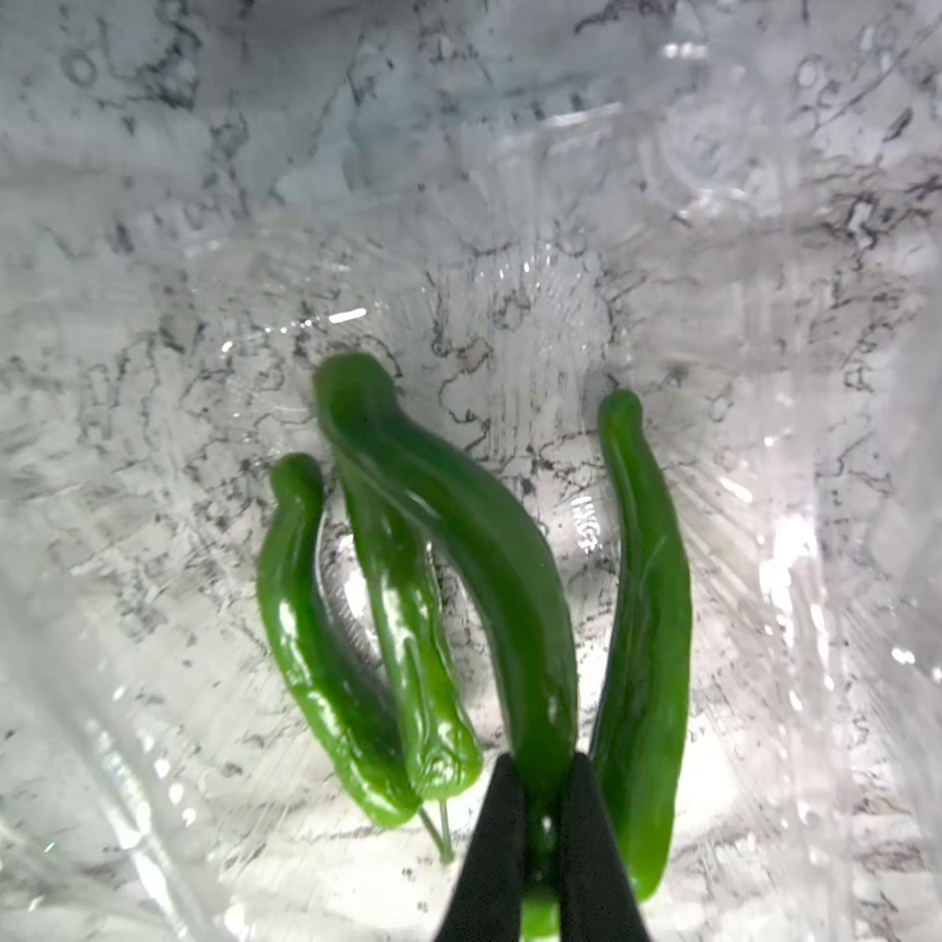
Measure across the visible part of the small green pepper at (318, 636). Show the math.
Physical size ~ 9.0 cm
Opposite edges: (270, 476), (375, 823)
Apparent size = sqrt((375 - 270)**2 + (823 - 476)**2) = 363 px
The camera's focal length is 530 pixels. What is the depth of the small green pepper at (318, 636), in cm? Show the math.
Depth = focal length * physical size / apparent size = 530 * 9.0 / 363 = 13.1 cm
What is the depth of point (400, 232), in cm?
11.5
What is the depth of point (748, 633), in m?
0.15
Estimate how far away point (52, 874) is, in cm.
17.1
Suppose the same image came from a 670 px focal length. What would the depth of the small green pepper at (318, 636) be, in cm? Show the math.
Depth = focal length * physical size / apparent size = 670 * 9.0 / 363 = 16.6 cm
